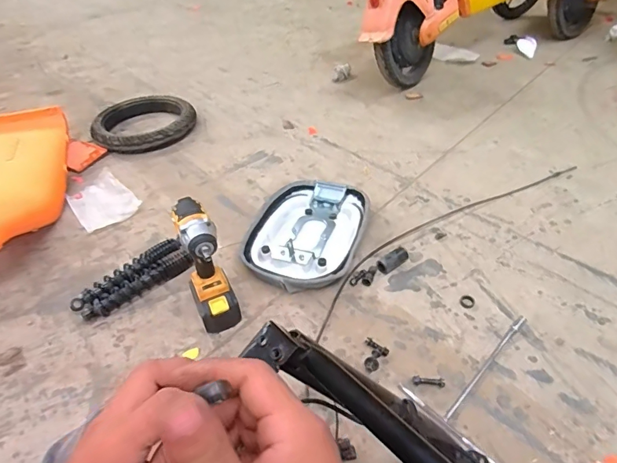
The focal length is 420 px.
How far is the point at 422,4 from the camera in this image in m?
1.568

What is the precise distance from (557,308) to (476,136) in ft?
2.404

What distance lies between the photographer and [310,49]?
222.3cm

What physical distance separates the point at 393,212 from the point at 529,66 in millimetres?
1228

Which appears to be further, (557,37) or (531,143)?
(557,37)

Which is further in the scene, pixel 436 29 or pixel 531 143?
pixel 436 29

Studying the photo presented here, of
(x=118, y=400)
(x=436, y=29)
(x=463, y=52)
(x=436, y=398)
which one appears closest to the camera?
(x=118, y=400)

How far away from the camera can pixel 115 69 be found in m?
2.119

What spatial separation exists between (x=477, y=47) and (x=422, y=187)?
4.230 ft

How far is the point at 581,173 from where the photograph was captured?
1.219 m

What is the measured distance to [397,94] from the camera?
1717 mm

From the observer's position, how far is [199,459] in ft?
0.588

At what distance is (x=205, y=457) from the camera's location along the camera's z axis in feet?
0.591

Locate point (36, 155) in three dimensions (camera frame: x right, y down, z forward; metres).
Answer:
(-0.836, -0.232, 1.300)

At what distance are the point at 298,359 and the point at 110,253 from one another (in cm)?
91.8

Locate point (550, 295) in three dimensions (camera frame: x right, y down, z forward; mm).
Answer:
(512, 135, 893)

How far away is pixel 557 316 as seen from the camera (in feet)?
2.797

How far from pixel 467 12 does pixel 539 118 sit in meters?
0.599

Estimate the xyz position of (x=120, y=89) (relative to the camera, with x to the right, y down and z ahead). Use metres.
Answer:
(-0.867, -0.651, 1.945)

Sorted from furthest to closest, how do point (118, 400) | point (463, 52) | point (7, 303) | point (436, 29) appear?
point (463, 52) > point (436, 29) > point (7, 303) > point (118, 400)

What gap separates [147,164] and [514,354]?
3.966ft

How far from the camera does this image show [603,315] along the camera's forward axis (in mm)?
845

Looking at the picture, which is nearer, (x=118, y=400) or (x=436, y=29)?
(x=118, y=400)
